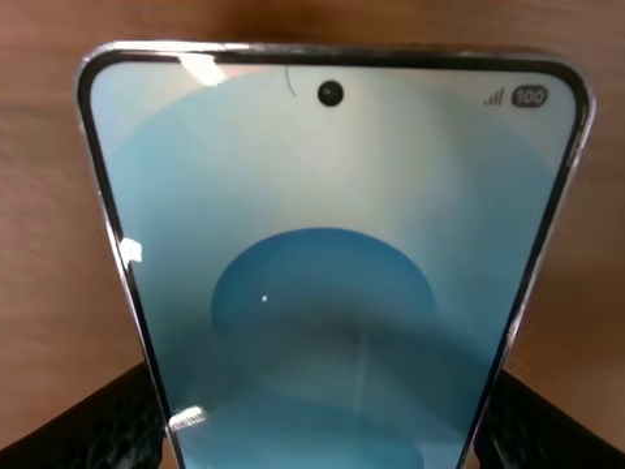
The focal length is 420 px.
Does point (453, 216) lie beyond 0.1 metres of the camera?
No
